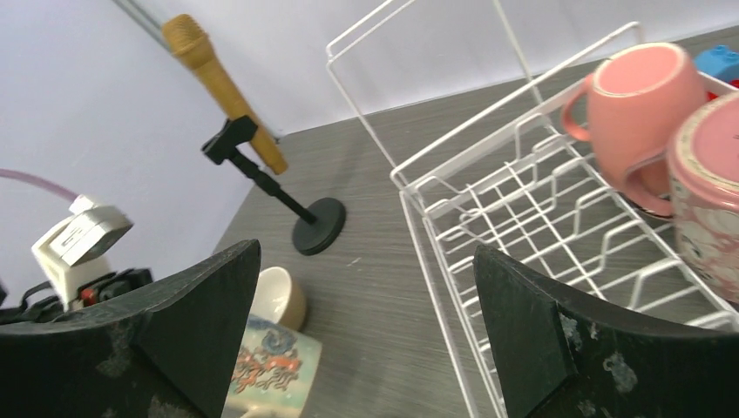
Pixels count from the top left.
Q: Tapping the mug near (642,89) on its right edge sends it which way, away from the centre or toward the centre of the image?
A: toward the centre
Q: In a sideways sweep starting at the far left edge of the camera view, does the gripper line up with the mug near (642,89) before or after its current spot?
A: after
